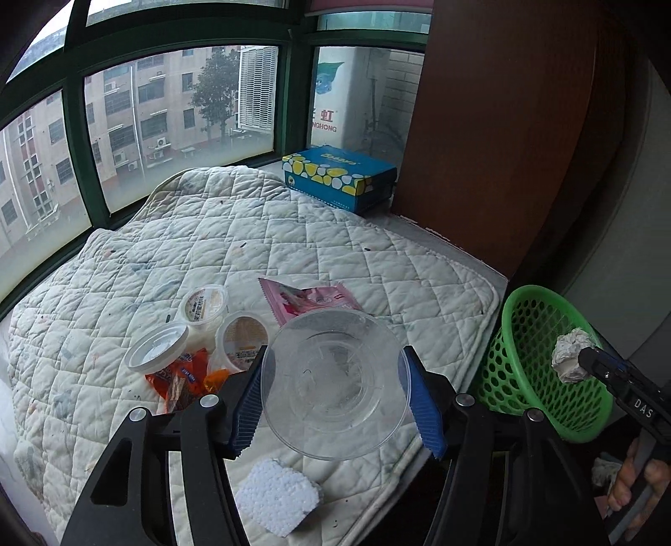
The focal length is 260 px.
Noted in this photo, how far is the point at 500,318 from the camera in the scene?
0.378 meters

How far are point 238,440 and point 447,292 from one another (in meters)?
0.376

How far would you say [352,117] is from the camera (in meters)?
0.862

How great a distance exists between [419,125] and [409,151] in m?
0.058

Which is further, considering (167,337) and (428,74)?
(428,74)

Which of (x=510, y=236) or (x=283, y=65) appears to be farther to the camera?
(x=283, y=65)

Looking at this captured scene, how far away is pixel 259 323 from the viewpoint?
0.265 metres

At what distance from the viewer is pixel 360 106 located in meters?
0.845

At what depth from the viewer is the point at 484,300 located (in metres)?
0.363

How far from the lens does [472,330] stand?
0.324 metres

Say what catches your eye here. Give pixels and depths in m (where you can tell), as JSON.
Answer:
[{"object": "pink wrapper", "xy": [310, 298], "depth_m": 0.317}, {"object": "basket", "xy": [529, 378]}, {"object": "clear plastic bowl", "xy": [336, 378]}, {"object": "brown wardrobe", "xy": [503, 126], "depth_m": 0.294}, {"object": "quilted bed", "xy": [294, 235], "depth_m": 0.445}, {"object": "white lid", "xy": [157, 351]}]

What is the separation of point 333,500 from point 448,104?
57.1cm

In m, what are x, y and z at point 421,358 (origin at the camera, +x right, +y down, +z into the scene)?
(0.106, 0.088, 0.296)

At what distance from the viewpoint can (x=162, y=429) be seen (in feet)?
0.201

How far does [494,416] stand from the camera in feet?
0.218

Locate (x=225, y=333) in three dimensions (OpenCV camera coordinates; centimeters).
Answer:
(-10.8, 4.6, 23.5)

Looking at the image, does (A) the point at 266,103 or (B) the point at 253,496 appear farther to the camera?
(A) the point at 266,103

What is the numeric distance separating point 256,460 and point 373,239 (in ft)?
1.268
